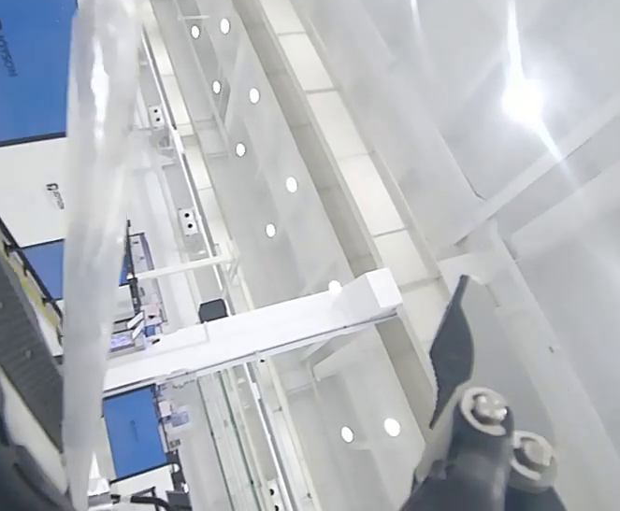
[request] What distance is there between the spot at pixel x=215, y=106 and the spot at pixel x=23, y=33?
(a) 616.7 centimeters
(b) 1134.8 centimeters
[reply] a
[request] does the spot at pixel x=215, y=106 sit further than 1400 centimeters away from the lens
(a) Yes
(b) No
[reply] b
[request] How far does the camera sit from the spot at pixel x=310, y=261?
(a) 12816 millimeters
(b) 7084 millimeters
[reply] b
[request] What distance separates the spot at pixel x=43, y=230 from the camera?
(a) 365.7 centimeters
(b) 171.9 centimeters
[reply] a
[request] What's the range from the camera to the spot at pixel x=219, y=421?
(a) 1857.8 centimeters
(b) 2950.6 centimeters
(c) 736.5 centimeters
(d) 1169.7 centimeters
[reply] c
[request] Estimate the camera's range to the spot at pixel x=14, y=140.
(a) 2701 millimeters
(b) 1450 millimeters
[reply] a
